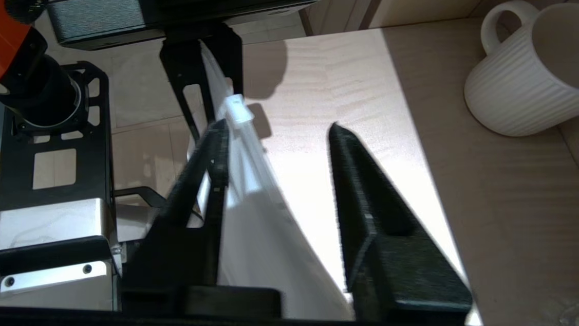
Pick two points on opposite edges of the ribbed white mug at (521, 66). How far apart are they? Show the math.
Physical span ≈ 12.8 cm
Edges: (521, 0), (521, 135)
Apparent span = 135 - 0 = 135 px
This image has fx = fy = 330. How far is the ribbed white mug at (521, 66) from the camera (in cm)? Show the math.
Distance = focal length × physical span / apparent span = 330 × 12.8 / 135 = 31.3 cm
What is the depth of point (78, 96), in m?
0.499
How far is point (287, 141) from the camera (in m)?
0.343
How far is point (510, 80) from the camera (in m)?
0.297
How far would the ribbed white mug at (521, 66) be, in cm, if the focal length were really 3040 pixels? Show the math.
Distance = focal length × physical span / apparent span = 3040 × 12.8 / 135 = 288.2 cm
